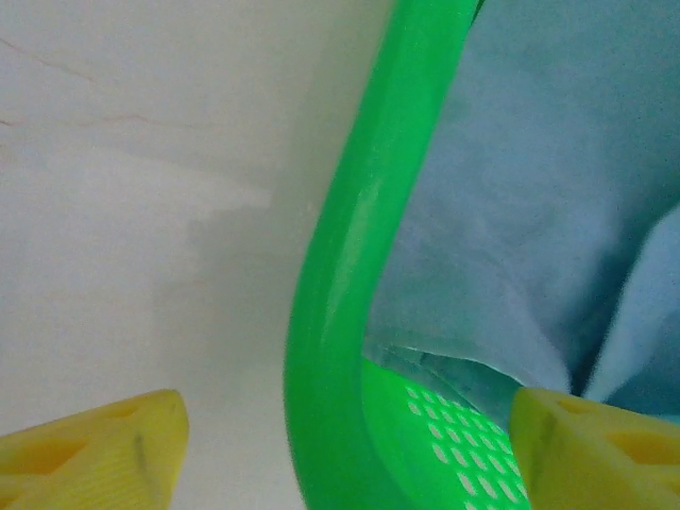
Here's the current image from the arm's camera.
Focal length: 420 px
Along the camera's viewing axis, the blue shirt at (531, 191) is 184 mm out.
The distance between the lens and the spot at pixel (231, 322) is 170 mm.
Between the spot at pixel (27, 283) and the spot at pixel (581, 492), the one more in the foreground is the spot at pixel (581, 492).
